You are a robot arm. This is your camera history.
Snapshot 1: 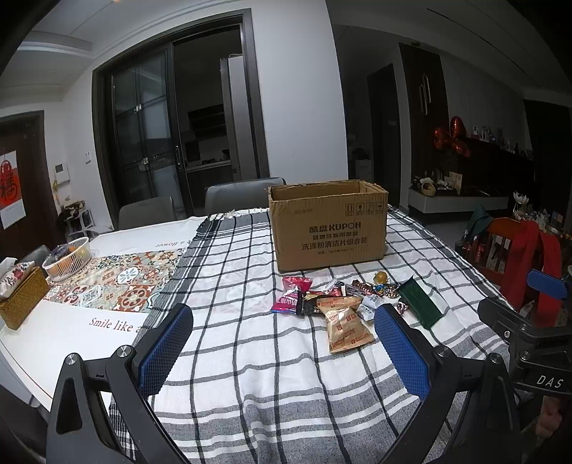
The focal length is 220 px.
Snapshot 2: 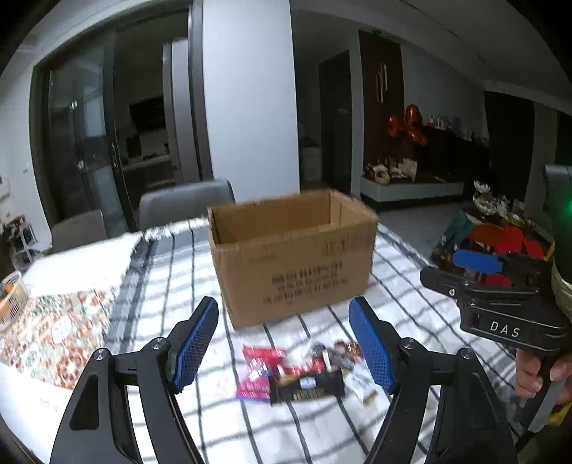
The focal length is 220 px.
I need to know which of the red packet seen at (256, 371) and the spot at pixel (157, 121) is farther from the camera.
spot at pixel (157, 121)
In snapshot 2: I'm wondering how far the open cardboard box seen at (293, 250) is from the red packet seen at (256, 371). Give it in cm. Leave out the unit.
16.0
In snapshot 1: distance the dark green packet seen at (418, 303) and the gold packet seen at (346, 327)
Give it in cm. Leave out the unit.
13.0
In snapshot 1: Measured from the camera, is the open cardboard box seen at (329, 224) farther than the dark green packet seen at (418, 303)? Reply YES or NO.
YES.
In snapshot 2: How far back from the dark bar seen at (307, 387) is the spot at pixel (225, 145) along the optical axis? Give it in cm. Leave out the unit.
106.8
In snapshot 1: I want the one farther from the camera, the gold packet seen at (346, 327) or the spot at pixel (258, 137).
spot at pixel (258, 137)
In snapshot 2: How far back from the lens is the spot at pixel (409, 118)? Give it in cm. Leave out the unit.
214.3
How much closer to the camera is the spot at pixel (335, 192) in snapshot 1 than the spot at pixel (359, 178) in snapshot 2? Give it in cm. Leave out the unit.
208.4
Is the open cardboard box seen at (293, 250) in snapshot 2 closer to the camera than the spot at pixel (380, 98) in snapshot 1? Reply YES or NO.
YES.
